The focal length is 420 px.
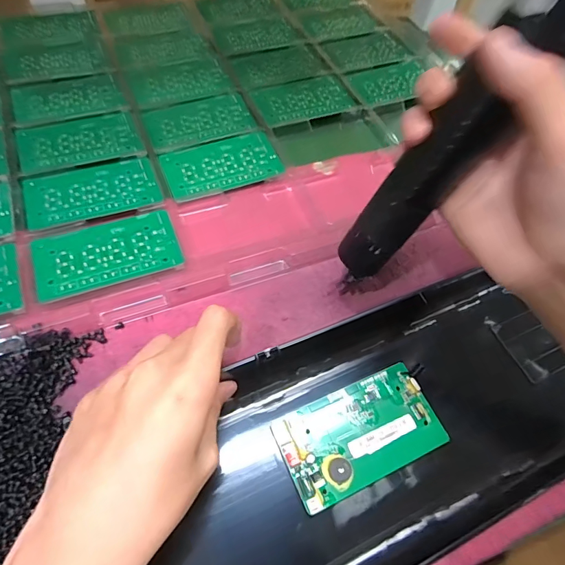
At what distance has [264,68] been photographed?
48.6 centimetres

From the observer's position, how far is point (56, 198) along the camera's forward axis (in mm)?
347

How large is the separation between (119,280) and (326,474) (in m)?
0.202

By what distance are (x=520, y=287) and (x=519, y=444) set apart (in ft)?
0.567

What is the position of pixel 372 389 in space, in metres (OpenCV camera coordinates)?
(0.063, 0.075, 0.292)

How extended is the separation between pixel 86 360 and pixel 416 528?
0.243 meters

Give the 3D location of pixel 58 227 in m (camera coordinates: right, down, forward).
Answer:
(-0.179, -0.044, 0.334)

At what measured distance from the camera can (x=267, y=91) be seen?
0.454 meters

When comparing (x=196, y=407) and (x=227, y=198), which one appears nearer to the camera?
(x=196, y=407)

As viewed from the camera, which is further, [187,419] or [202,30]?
[202,30]

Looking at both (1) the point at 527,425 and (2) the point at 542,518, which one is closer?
(2) the point at 542,518

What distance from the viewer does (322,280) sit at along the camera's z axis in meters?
0.347

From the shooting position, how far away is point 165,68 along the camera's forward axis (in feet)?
1.516

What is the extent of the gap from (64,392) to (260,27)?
1.585 ft

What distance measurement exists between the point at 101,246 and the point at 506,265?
0.282 m

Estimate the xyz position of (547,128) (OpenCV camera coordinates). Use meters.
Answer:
(0.110, -0.064, 0.173)

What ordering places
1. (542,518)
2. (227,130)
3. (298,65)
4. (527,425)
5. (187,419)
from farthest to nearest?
1. (298,65)
2. (227,130)
3. (527,425)
4. (542,518)
5. (187,419)

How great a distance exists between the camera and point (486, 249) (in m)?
0.224

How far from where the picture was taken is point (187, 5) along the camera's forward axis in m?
0.534

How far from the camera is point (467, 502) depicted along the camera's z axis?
0.264 metres

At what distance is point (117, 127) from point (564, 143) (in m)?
0.375

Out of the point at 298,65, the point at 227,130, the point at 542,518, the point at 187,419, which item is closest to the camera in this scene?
the point at 187,419

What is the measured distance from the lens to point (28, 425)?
26.2 cm
